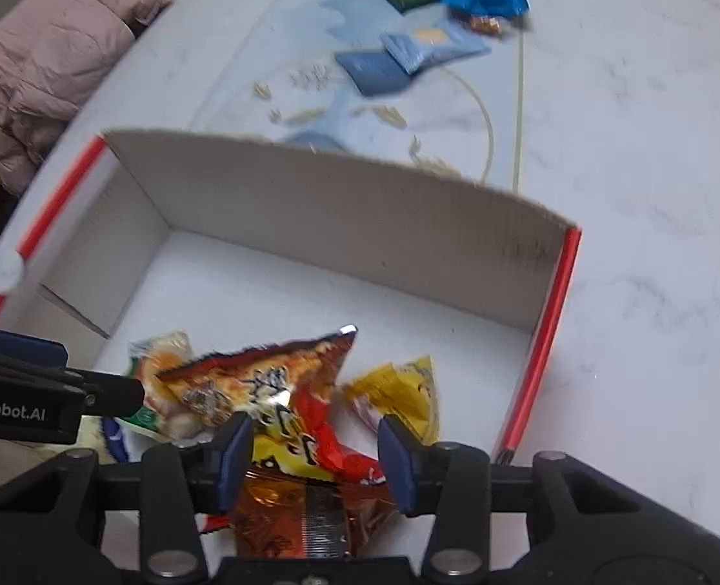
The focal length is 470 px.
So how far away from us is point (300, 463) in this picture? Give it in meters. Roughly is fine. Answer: It's 0.20 m away.
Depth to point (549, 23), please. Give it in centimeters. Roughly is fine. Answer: Maybe 41 cm.
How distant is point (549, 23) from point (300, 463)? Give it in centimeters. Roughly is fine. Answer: Just about 46 cm.
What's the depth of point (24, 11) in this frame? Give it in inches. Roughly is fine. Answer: Approximately 30 in.
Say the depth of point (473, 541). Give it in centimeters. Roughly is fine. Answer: Point (473, 541) sits about 6 cm away.
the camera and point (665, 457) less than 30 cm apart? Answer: yep
